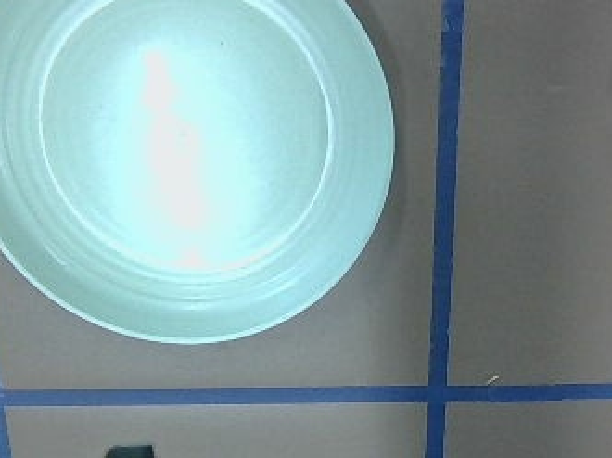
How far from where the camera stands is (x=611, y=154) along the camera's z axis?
1.368 ft

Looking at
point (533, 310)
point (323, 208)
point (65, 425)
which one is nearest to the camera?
point (323, 208)

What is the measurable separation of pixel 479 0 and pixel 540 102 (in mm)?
57

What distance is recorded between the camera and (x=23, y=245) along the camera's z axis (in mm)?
418

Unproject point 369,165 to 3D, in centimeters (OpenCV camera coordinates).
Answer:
(3.0, -2.9, 40.6)

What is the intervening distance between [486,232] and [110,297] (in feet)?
0.620

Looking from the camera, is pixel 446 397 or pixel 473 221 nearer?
pixel 473 221

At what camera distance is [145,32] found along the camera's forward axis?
15.71 inches

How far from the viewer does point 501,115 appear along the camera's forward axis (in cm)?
41.3

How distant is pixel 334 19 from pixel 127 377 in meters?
0.218

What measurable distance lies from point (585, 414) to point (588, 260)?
9.1 cm

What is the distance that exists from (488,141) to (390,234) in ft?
0.219

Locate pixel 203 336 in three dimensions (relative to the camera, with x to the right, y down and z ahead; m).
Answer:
(-0.050, 0.053, 0.429)

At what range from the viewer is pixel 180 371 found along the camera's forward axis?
1.523 ft

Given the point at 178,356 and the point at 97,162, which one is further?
the point at 178,356

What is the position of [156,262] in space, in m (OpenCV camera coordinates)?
(-0.073, 0.017, 0.433)

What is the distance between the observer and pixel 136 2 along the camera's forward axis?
39.4cm

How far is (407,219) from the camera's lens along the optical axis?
0.432 metres

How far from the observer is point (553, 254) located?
435mm

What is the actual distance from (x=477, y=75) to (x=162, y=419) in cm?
24.7

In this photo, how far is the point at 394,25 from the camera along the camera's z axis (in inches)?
15.77

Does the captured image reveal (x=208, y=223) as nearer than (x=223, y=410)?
Yes

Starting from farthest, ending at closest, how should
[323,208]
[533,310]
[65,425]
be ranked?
[65,425]
[533,310]
[323,208]
